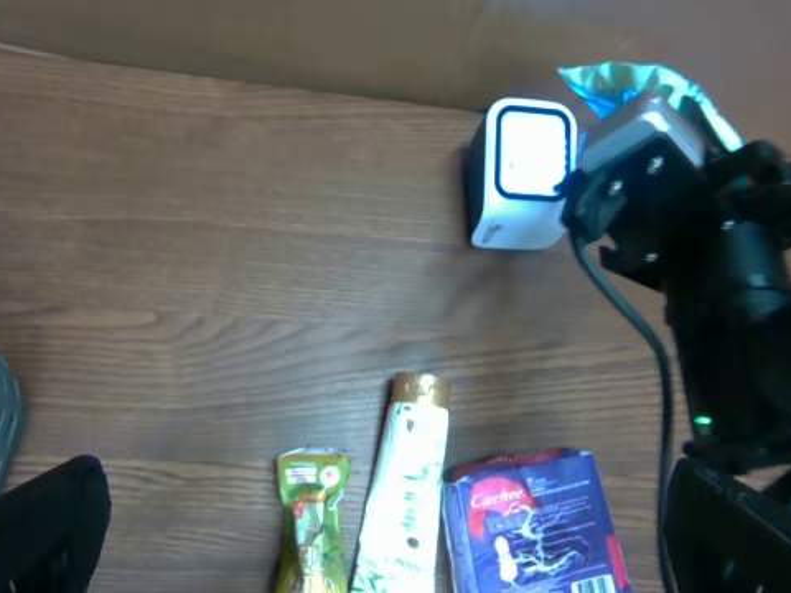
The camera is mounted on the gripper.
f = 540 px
Is the purple box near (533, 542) leftward or rightward of the gripper? Answer: right
how far ahead of the gripper tips is the purple box along its axis
Use cm. Roughly is fine. Leave out the unit. Answer: 21
Up or down in my own frame, to aim at the purple box? Answer: down
